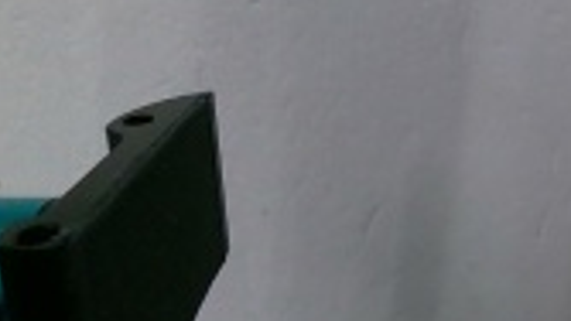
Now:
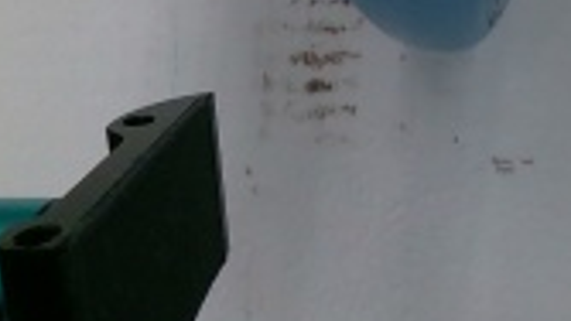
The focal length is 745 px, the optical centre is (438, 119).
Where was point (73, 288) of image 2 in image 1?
on the gripper
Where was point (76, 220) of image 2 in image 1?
on the gripper
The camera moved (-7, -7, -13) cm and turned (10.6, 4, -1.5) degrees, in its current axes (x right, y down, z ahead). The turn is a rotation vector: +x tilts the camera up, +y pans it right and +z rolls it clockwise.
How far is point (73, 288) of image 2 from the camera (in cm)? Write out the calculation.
Same point in image 1: it moves with the camera, so can't triangulate
Estimated depth ≈ 6.9 cm
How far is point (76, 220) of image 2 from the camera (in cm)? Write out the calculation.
Same point in image 1: it moves with the camera, so can't triangulate
Estimated depth ≈ 7.2 cm
